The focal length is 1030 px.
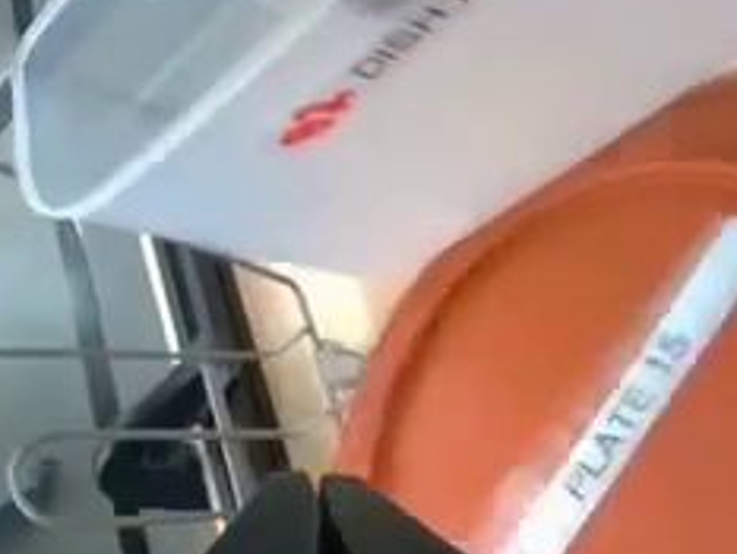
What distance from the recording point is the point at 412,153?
22.0 centimetres

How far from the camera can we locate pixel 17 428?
189.9 cm

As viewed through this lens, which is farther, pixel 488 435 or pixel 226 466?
pixel 226 466

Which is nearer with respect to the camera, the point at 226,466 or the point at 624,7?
the point at 624,7

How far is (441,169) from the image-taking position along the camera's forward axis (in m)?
0.228

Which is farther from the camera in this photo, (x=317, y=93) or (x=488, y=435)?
(x=488, y=435)

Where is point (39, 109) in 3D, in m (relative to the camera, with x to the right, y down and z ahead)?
(-0.074, -0.038, 0.225)

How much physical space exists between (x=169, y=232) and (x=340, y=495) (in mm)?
135

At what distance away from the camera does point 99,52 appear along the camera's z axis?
0.772 feet

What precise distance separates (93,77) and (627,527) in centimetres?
15.3

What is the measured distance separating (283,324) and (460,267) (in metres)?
0.123

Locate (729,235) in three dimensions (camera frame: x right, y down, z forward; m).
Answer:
(0.068, -0.007, 0.208)

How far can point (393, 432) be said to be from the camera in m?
0.250

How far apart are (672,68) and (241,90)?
0.093 meters

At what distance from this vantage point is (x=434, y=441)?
24.1 centimetres

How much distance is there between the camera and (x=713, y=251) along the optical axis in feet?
0.685

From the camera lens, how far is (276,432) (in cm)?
34.6
